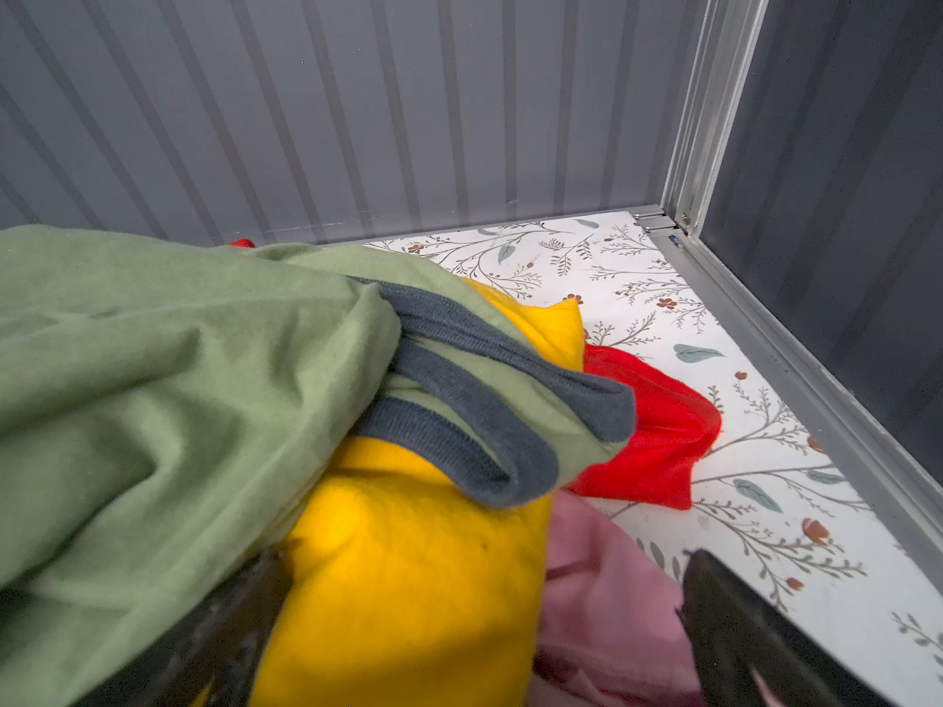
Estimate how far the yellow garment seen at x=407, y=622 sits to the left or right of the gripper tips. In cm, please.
Left 1.6 centimetres.
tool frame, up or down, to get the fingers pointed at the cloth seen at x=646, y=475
Down.
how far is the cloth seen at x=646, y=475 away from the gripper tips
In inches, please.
5.7 inches.
